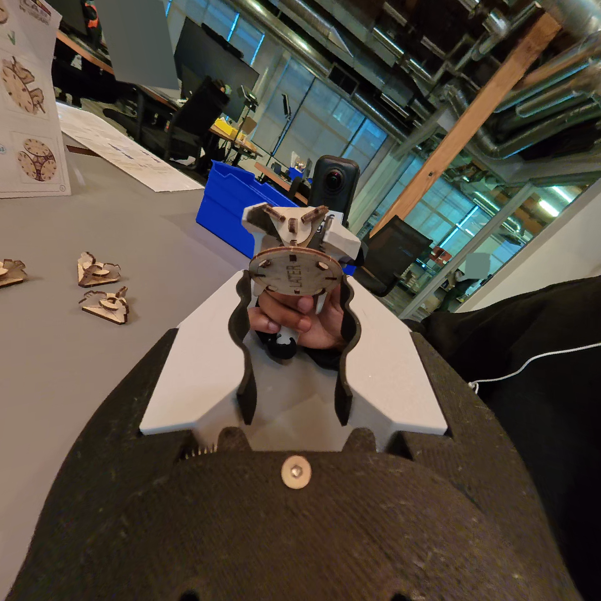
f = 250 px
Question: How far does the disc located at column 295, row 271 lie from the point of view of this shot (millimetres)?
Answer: 140 mm.

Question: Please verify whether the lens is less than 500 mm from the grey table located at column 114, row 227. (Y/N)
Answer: Y.

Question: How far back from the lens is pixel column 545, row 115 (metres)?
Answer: 2.588 m.

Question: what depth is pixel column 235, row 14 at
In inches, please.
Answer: 195.5 in.

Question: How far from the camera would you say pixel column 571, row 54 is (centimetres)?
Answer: 173.9 cm.

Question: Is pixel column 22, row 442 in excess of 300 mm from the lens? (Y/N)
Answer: N.

